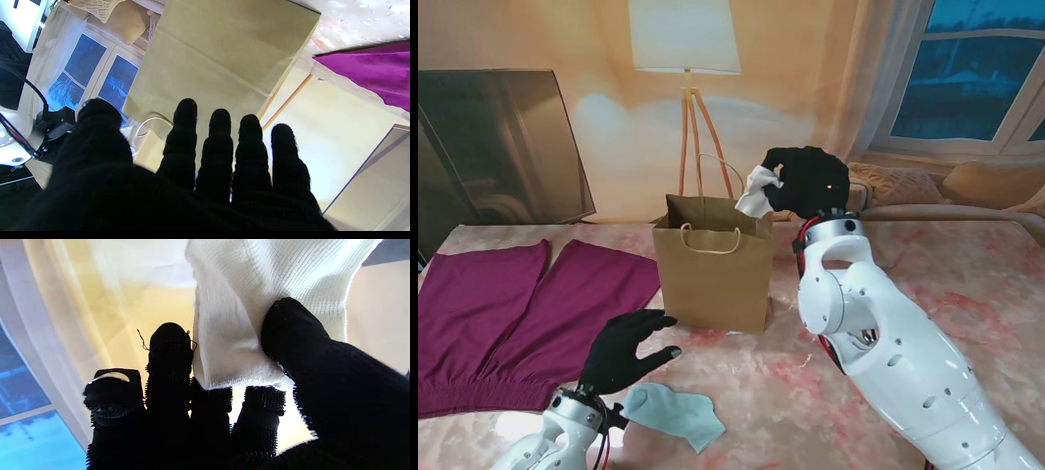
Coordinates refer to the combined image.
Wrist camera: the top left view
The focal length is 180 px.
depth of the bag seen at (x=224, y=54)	24.1cm
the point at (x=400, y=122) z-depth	48.0cm
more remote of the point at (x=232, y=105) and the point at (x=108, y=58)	the point at (x=108, y=58)
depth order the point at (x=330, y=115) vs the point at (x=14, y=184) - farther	the point at (x=14, y=184)
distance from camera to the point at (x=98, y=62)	87.6cm
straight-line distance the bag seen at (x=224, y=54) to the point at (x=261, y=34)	5.3cm
